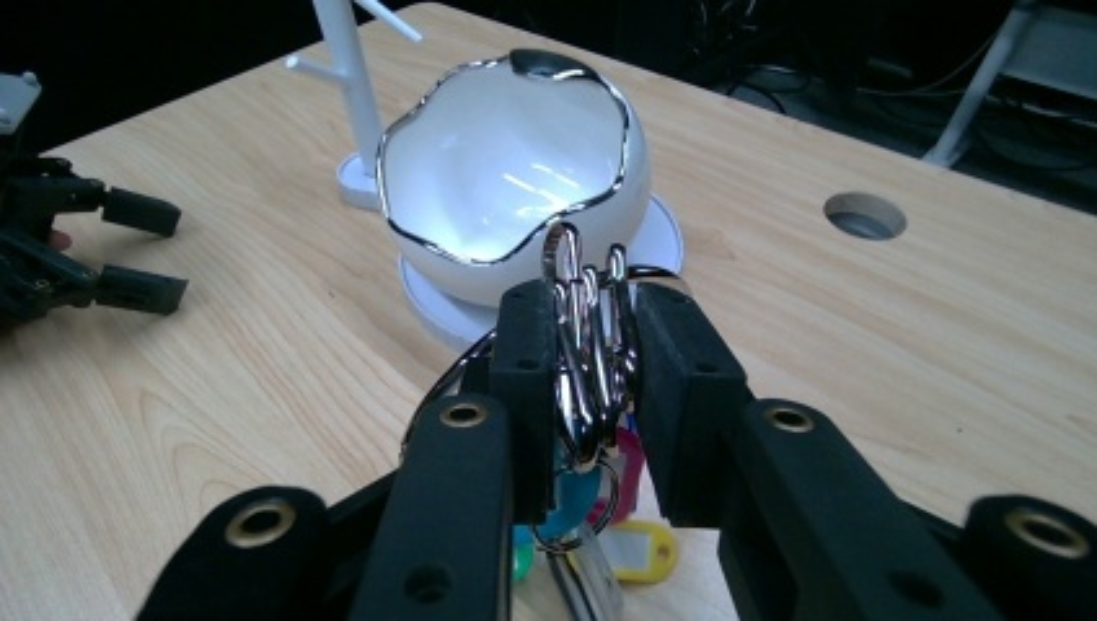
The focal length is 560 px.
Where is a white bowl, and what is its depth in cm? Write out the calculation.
Location: (500, 156)
Opposite edges: (390, 222), (635, 118)
Size in pixels = √((635 - 390)² + (222 - 118)²) = 266 px
Real size ≈ 12.4 cm
Depth = focal length · real size / size in pixels = 560 · 12.4 / 266 = 26.1 cm
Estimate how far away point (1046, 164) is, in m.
1.464
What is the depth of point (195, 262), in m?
0.363
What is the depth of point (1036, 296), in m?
0.309
